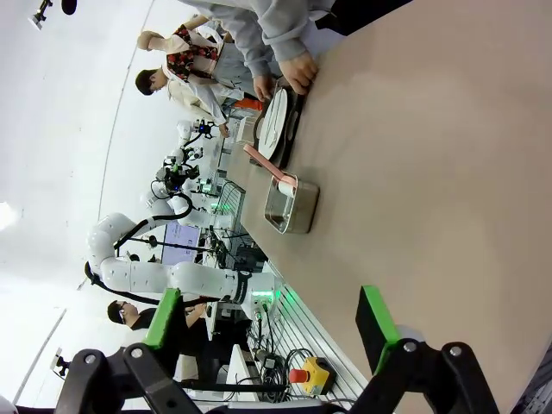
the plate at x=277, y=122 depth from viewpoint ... 97 centimeters.
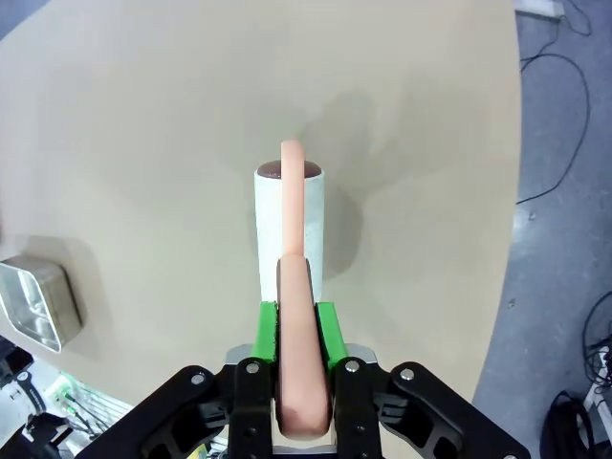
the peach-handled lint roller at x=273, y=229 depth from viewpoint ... 20 centimeters.
